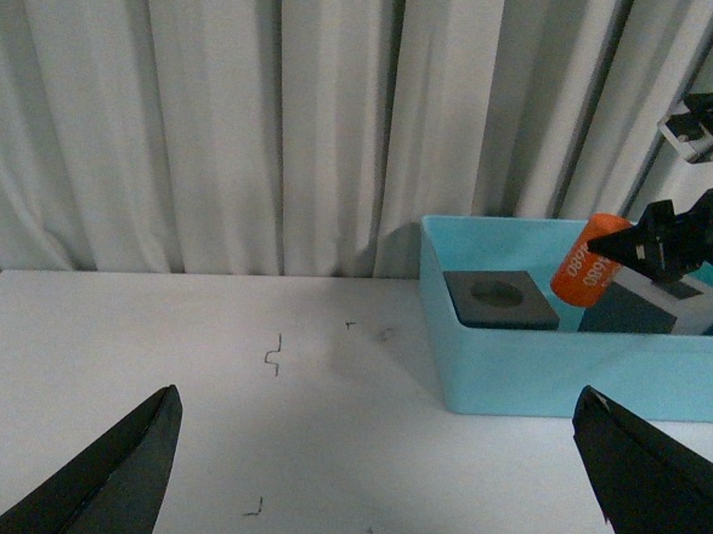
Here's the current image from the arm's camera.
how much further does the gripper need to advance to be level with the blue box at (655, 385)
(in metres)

Approx. 0.236 m.

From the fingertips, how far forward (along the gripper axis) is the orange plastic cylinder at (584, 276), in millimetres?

Approximately 315 mm.

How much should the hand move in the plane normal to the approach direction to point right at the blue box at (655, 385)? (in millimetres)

Go 274 mm right and 206 mm down.

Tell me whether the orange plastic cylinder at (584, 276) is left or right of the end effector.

Right, as far as I can tell.

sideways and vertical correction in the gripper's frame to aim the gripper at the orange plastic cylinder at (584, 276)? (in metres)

Move 0.233 m right and 0.143 m down.

